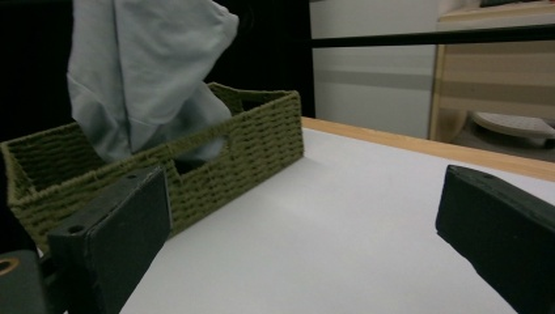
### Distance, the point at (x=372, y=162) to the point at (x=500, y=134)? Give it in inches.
Approximately 69.7 inches.

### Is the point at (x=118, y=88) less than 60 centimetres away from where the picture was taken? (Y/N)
Y

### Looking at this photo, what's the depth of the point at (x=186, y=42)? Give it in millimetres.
Looks like 318 millimetres.

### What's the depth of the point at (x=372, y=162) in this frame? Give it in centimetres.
I'd estimate 46.0 centimetres.

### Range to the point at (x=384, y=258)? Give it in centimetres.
I'd say 28.8 centimetres.

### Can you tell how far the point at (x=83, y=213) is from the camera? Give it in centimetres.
Depth: 6.5 centimetres.

